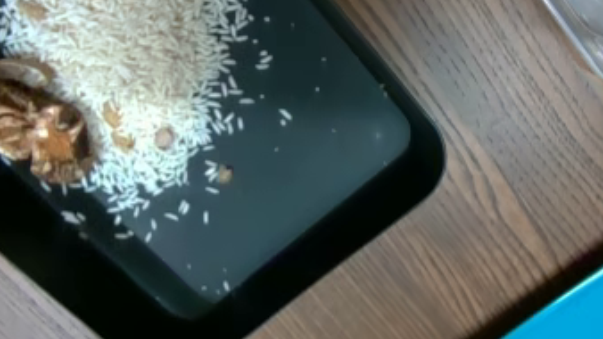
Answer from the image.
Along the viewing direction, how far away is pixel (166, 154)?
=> about 29.5 cm
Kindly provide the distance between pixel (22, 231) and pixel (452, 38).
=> about 23.1 cm
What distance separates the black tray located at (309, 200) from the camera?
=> about 30.1 cm
